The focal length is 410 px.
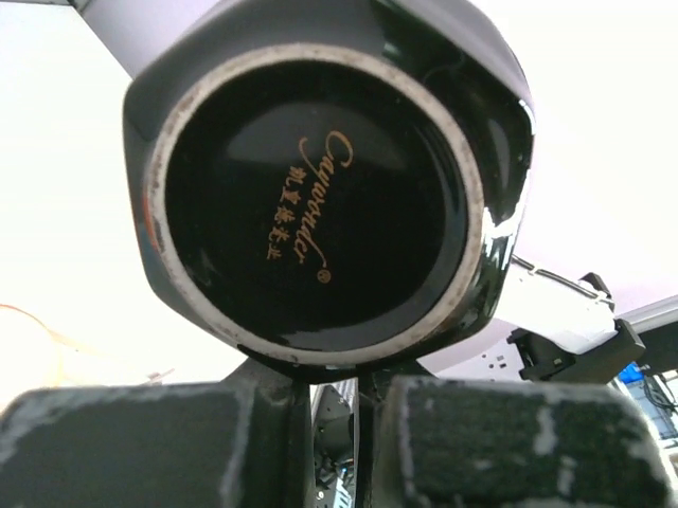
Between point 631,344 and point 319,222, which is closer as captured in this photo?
point 319,222

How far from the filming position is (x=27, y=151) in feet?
1.513

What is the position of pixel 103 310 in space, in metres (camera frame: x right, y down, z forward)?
(-0.263, 0.062, 0.450)

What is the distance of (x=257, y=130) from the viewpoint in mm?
76

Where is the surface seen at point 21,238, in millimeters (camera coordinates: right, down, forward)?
(-325, -16, 414)

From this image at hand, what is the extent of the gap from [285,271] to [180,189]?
2.6cm

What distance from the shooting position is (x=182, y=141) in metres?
0.074

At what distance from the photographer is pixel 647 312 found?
2.554 ft

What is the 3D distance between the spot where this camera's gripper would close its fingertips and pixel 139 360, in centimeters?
39.5

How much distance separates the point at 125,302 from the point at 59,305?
7.3 cm

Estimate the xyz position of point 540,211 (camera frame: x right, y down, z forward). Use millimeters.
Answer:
(346, -76, 714)

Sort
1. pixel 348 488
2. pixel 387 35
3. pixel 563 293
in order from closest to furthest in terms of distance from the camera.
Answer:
pixel 387 35 → pixel 563 293 → pixel 348 488

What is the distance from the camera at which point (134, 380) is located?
0.442 m

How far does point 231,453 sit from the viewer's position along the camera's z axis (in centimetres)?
3.8

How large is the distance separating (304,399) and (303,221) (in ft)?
0.115

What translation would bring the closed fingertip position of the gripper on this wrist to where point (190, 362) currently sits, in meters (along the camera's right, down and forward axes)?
(-0.188, 0.117, 0.365)

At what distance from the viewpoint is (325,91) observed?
71 mm

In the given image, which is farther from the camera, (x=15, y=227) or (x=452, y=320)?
(x=15, y=227)

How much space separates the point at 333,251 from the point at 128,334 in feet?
1.502

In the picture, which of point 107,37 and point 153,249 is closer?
point 153,249

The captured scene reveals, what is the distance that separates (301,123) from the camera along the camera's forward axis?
0.245 feet

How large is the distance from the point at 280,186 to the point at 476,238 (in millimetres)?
38

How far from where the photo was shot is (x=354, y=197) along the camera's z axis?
0.257ft

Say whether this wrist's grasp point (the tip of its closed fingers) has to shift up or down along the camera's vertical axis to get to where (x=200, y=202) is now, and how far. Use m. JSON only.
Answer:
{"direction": "up", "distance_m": 0.029}

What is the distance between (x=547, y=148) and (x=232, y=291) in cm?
69.2

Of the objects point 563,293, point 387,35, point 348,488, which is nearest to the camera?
point 387,35

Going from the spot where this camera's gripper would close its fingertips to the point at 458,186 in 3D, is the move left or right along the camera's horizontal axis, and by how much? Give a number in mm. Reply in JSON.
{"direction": "right", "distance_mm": 23}
